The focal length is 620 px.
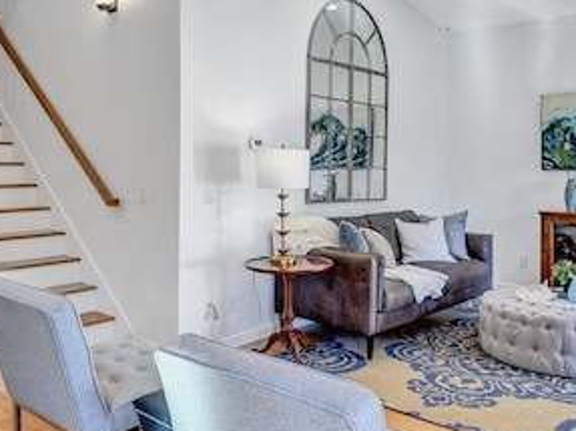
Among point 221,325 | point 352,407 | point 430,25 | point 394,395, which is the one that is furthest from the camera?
point 430,25

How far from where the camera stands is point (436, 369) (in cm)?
406

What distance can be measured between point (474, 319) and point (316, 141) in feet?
6.47

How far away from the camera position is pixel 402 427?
3226 mm

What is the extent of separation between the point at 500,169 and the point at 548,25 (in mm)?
1495

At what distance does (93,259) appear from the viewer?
467 centimetres

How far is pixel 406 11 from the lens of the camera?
612cm

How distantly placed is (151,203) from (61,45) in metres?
1.78

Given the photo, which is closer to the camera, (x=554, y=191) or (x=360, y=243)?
(x=360, y=243)

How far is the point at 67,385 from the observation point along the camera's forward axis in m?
2.20

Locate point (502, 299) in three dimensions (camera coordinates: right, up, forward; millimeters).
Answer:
(1432, -551, 4267)

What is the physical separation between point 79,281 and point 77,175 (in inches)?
32.6

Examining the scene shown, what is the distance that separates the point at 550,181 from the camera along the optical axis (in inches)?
241

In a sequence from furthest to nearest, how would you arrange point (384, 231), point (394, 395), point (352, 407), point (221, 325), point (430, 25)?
point (430, 25) → point (384, 231) → point (221, 325) → point (394, 395) → point (352, 407)

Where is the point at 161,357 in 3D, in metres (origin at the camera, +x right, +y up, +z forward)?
(-0.34, -0.38, 1.67)

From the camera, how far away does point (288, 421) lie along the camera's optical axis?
1427 mm

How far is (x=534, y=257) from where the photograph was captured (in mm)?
6265

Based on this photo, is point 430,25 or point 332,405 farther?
point 430,25

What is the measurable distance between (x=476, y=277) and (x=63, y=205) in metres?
3.47

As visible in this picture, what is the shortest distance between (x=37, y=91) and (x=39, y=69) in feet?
0.74

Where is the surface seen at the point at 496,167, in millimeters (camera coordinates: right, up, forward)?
(2157, 518, 6490)

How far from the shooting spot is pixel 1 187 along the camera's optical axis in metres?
4.98
